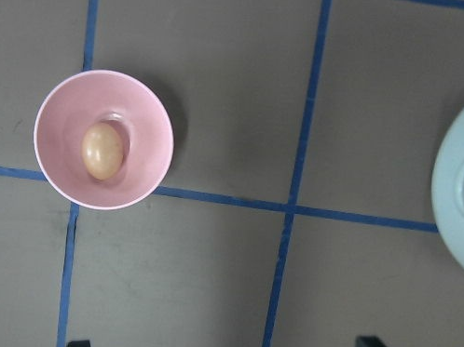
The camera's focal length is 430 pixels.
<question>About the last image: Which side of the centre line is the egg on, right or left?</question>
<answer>Left</answer>
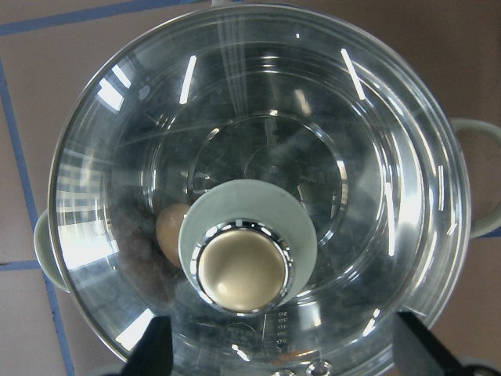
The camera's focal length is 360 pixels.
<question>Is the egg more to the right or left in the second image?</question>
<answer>Left</answer>
